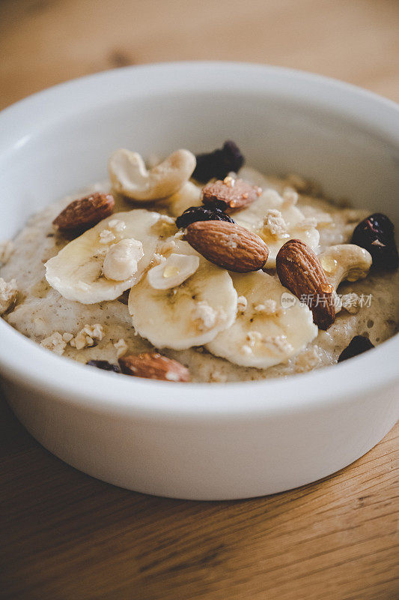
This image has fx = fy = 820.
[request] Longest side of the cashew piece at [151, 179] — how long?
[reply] 24 millimeters.
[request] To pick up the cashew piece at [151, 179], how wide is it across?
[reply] 14 millimeters.
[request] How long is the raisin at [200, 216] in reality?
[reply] 15 millimeters.
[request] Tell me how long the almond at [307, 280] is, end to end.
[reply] 24 millimeters.
